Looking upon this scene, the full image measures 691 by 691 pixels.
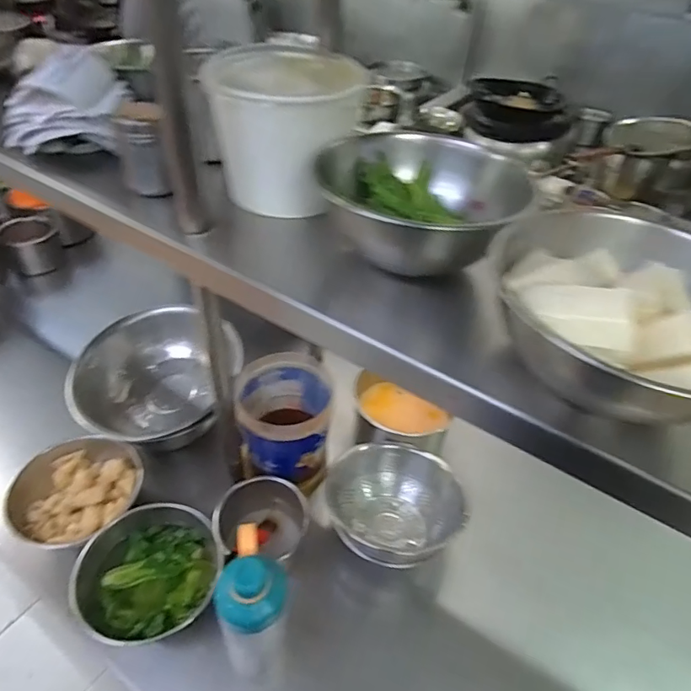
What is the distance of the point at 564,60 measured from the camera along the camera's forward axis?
236.6 centimetres

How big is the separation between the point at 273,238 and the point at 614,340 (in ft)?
1.044

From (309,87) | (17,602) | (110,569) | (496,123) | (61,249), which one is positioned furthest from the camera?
(496,123)

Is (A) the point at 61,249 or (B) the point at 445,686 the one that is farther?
(A) the point at 61,249

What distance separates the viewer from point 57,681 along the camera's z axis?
49.50 inches

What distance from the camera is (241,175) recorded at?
0.434 meters

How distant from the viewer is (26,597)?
4.532ft

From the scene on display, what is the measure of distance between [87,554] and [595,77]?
274.8 cm

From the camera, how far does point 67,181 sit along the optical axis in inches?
20.40

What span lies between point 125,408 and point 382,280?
568 millimetres

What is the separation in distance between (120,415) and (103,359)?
0.102 metres

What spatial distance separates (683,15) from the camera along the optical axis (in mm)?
2025

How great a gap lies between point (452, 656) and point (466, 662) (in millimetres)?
21

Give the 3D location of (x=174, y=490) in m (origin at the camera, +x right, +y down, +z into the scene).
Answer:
(-0.292, 0.248, 0.822)

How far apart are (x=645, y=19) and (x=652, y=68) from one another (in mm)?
203

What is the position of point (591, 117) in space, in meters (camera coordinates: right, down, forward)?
(1.169, -1.081, 2.288)

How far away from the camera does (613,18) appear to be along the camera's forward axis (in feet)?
7.198

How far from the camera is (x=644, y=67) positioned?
2.186 metres

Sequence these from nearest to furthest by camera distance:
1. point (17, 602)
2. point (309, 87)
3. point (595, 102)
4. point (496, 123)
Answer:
point (309, 87) → point (17, 602) → point (496, 123) → point (595, 102)

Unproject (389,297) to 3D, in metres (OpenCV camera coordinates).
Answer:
(0.039, -0.043, 0.424)

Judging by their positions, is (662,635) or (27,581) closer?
(662,635)

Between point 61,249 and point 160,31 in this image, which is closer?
point 160,31

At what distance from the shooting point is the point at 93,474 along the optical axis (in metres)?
0.705
